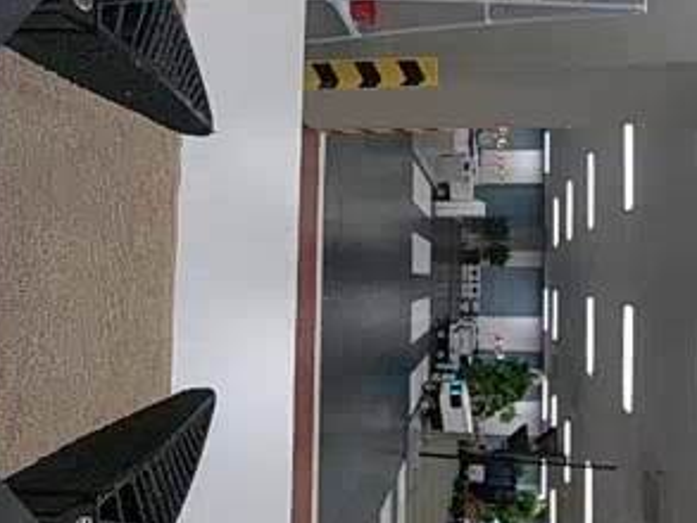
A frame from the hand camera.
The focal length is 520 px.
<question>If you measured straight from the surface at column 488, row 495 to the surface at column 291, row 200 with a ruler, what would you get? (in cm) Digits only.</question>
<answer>1244.1</answer>
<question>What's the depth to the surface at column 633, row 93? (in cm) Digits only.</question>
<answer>217.6</answer>
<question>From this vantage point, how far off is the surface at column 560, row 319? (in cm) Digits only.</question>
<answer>961.0</answer>
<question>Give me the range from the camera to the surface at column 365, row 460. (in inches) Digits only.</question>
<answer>173.6</answer>
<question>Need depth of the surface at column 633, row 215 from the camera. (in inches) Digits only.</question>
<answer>226.0</answer>
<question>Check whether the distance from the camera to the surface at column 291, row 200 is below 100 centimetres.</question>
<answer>yes</answer>
